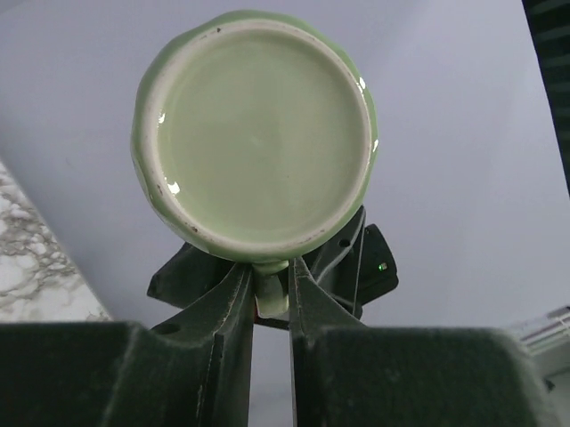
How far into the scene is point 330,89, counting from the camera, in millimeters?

Roughly 107 mm

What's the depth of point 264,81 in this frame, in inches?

Roughly 4 in

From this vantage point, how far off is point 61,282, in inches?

Roughly 24 in

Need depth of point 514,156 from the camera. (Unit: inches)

Roughly 27 in

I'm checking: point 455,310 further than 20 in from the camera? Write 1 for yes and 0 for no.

1

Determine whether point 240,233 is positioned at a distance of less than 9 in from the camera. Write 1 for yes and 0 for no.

1

